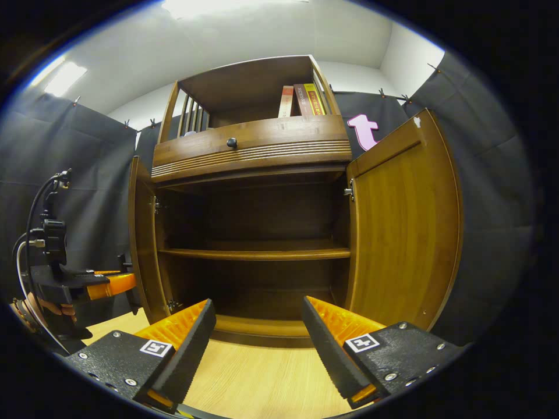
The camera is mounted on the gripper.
Now determine: the surface at (317, 113) or the wooden cabinet seen at (249, 151), which is farther from the camera?
the surface at (317, 113)
Now determine: the surface at (304, 170) or the surface at (341, 198), which is farther from the camera?
the surface at (341, 198)
Now determine: the surface at (241, 197) or the surface at (332, 247), which is farther from the camera?
the surface at (241, 197)
Now determine: the surface at (128, 150) or the surface at (379, 124), which is farther from the camera?
the surface at (128, 150)
how far apart the wooden cabinet seen at (249, 151) and the surface at (379, 124)
[cm]
approx. 96.1 centimetres
